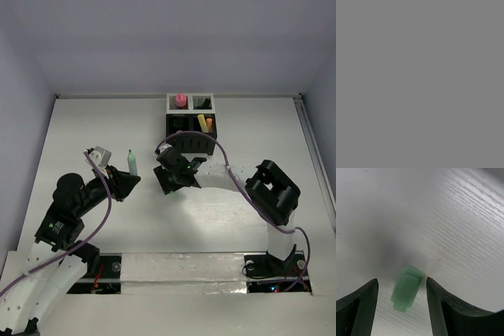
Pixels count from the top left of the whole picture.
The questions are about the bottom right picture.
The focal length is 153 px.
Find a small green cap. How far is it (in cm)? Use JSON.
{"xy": [406, 288], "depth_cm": 15.9}
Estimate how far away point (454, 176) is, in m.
0.131
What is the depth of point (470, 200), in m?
0.135
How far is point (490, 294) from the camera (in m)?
0.160
